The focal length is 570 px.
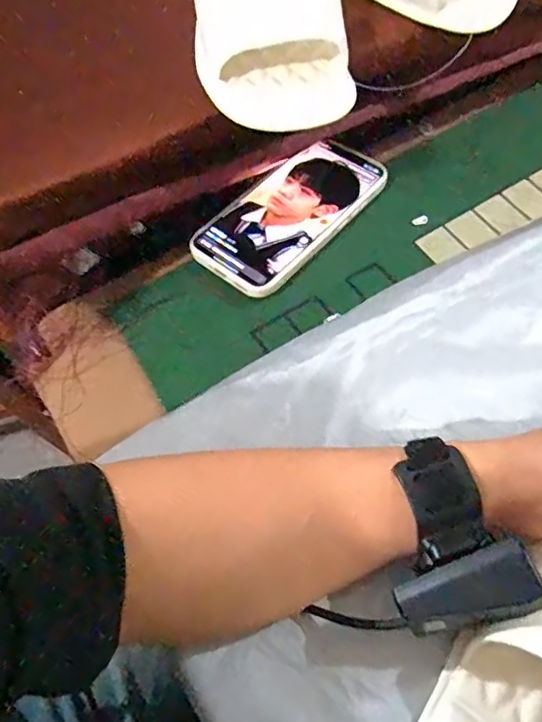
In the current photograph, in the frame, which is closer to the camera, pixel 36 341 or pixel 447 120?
pixel 36 341

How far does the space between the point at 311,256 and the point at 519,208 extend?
18.3 centimetres

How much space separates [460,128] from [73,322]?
38.5 centimetres

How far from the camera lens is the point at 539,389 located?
0.398 meters

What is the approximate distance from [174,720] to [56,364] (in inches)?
10.46

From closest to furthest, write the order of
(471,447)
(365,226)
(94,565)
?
1. (94,565)
2. (471,447)
3. (365,226)

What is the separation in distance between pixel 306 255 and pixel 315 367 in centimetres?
9.2

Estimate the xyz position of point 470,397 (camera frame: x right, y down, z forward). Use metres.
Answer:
(0.140, 0.026, 0.398)

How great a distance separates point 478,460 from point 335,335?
13.7cm

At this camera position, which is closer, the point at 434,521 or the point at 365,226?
the point at 434,521

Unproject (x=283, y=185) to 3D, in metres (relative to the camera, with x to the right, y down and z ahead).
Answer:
(0.010, -0.143, 0.463)

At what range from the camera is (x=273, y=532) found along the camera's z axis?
0.283 meters

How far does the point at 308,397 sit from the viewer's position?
39.1 centimetres

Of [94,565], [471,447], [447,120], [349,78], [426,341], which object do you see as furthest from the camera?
[447,120]

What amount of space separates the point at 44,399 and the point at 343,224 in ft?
0.845

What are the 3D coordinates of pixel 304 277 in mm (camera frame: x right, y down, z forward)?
(26, -64, 434)

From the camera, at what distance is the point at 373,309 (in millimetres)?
405

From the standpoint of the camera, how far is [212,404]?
1.243ft

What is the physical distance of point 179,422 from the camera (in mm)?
374

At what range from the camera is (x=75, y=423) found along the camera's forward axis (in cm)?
39.1

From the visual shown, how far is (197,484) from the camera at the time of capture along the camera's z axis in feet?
0.955

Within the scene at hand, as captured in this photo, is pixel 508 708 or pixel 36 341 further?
pixel 36 341

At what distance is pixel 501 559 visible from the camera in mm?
279
